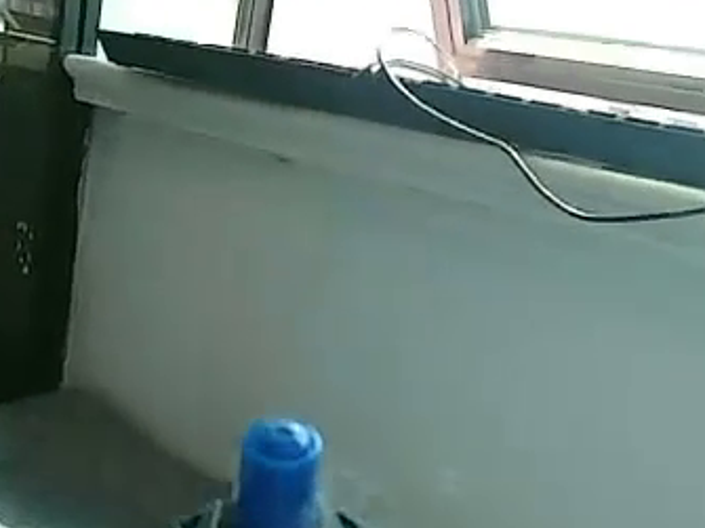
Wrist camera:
Along the viewing direction, how far away is the point at (253,135)?
a) 282.9 cm
b) 59.4 cm
c) 129.7 cm
d) 27.2 cm
b
Find the distance between the point at (590,154) and the camera.
a) 15.3 cm
b) 45.3 cm
c) 8.9 cm
d) 26.3 cm
b
How much distance separates the camera from the point at (339,316)?
a) 33.0 cm
b) 58.8 cm
b
In terms of depth, which comes first from the camera: the point at (491,221) or the point at (501,55)?
a) the point at (491,221)
b) the point at (501,55)
a
